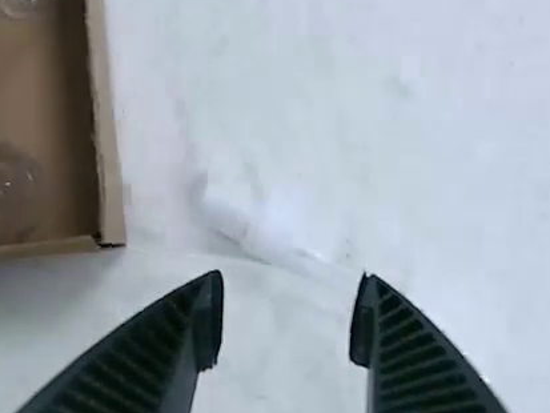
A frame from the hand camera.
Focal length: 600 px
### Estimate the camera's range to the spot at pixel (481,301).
about 26.2 centimeters

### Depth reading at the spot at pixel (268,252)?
about 26.0 centimeters

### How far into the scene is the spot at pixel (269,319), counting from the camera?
about 25.5 centimeters

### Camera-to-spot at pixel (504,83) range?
about 28.2 centimeters

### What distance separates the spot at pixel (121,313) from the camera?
about 25.2 centimeters

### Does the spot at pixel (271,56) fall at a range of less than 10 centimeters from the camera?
no

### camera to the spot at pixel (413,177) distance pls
about 27.1 centimeters

